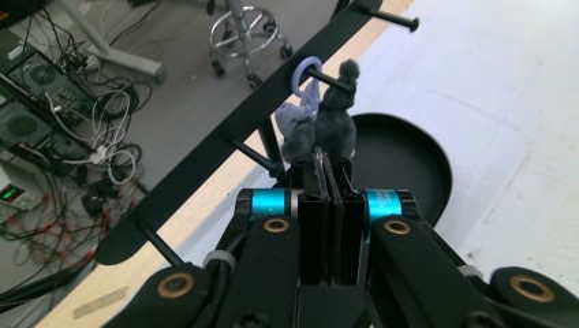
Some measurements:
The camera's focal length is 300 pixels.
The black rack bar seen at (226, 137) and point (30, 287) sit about 1191 mm from each other.
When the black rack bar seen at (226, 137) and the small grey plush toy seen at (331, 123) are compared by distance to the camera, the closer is the black rack bar.
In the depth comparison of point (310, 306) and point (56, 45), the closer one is point (310, 306).
